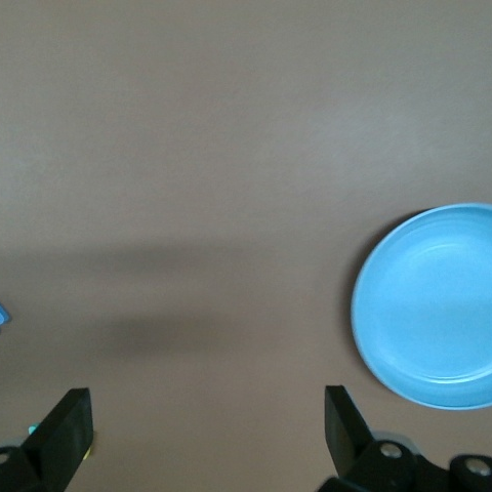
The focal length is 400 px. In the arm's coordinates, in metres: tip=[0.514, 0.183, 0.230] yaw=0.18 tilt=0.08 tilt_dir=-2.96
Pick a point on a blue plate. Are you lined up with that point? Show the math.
Blue plate: at (456, 299)
Where the gripper would land: (241, 280)
Gap right in the picture ≈ 0.208 m
Gap up in the picture ≈ -0.019 m
Picture right, in the arm's axes = (cos(yaw), sin(yaw)) = (cos(0.18), sin(0.18)) = (0.984, 0.179)
Picture up, in the arm's axes = (-sin(yaw), cos(yaw)) = (-0.179, 0.984)
Move = gap right · picture right + gap up · picture up = 0.208 · (0.984, 0.179) + (-0.019) · (-0.179, 0.984) = (0.208, 0.019) m
New position = tip + move = (0.514, 0.183) + (0.208, 0.019) = (0.722, 0.202) m
Length of the move = √(0.208² + 0.019²) = 0.209 m
Lined up (within 0.02 m)? 0.209 ≥ 0.02, so no
